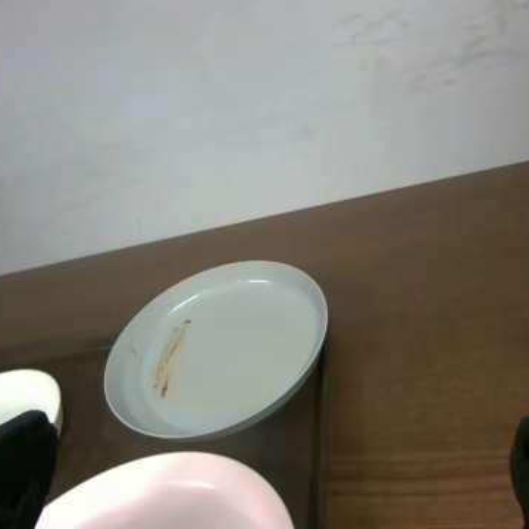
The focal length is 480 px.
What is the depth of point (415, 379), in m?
0.322
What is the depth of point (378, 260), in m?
0.465
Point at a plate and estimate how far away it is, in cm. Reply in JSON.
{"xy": [215, 350], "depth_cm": 40.1}
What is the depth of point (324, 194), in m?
0.615
